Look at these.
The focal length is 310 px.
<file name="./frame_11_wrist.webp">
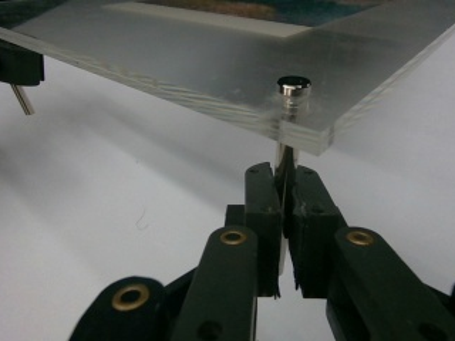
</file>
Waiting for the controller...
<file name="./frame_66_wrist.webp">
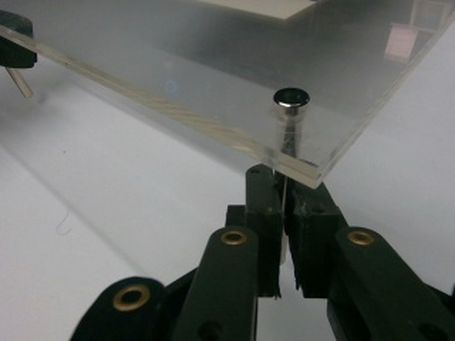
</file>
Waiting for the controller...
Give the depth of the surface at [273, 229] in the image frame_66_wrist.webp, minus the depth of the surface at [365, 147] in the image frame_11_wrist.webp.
-117mm
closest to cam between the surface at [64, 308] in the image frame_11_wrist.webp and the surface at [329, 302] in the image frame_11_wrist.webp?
the surface at [329, 302] in the image frame_11_wrist.webp
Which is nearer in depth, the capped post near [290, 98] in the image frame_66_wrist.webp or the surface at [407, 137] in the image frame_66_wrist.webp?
the capped post near [290, 98] in the image frame_66_wrist.webp
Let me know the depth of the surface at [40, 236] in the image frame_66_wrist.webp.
about 165mm
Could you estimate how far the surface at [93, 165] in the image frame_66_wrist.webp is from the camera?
about 187mm
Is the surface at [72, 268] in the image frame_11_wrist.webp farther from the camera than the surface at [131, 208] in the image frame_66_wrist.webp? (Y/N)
Y
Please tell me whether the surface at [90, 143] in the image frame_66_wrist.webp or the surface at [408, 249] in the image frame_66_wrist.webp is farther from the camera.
the surface at [90, 143] in the image frame_66_wrist.webp
